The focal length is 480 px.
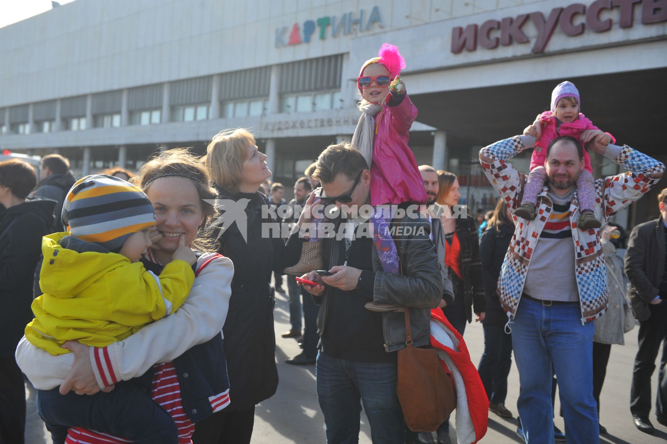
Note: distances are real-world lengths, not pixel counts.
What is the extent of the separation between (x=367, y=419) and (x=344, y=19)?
23070 millimetres

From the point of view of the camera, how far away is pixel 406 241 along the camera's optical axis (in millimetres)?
2453

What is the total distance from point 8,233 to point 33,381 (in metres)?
2.22

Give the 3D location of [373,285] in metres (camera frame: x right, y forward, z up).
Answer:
(0.19, 2.32, -0.31)

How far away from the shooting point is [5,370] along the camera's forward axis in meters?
3.25

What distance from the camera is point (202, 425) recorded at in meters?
2.33

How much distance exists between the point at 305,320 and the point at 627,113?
1474 cm

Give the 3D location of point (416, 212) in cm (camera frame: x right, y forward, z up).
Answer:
(44, 251, 5)

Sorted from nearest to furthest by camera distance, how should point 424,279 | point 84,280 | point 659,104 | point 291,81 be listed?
point 84,280 → point 424,279 → point 659,104 → point 291,81

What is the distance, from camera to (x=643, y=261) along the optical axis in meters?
4.82

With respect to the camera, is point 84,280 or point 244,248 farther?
point 244,248

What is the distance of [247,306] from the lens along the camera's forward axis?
103 inches

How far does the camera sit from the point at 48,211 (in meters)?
3.54

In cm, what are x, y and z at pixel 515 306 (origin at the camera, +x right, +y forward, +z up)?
(121, 318, -56)

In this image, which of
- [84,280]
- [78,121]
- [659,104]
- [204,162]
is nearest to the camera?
[84,280]

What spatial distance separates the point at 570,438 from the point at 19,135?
166 feet

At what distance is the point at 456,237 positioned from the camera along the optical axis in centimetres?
454

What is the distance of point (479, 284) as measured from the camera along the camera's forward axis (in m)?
4.46

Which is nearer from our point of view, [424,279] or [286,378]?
[424,279]

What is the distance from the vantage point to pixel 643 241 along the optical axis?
4832 mm

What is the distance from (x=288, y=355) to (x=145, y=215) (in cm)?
502

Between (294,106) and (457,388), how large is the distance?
2582 cm

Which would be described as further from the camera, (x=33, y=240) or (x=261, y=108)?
(x=261, y=108)
